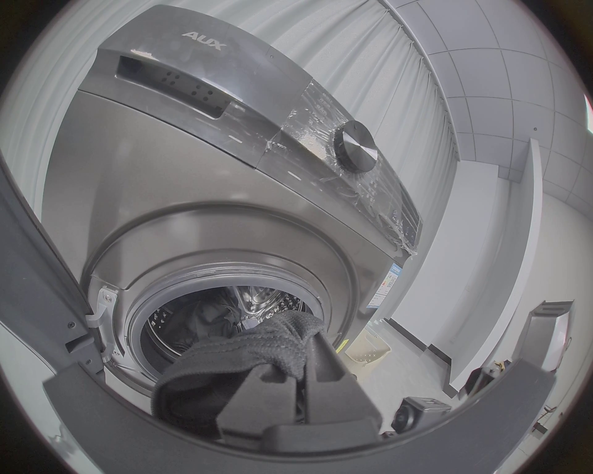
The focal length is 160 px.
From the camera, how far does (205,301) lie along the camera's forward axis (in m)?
0.422

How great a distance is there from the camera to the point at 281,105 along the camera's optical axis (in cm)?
11.7

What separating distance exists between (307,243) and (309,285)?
64mm

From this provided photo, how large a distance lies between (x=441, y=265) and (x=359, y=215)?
2419 mm

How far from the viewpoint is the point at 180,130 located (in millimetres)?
95

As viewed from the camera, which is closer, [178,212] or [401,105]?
[178,212]

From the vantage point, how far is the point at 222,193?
0.129 metres

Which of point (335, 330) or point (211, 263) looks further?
point (335, 330)

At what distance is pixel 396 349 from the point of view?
1.346 m

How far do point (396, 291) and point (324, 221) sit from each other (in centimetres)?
208.5

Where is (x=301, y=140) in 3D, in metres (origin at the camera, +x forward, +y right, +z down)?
(0.133, 0.005, -0.088)

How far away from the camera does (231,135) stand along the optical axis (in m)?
0.113

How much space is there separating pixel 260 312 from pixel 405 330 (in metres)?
2.204

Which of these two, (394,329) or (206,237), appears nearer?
(206,237)

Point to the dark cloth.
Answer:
(247, 352)

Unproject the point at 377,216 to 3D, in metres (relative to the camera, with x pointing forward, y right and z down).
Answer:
(0.215, 0.117, -0.029)

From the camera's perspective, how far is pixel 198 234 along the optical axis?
14.0 cm

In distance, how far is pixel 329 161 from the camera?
0.499 ft
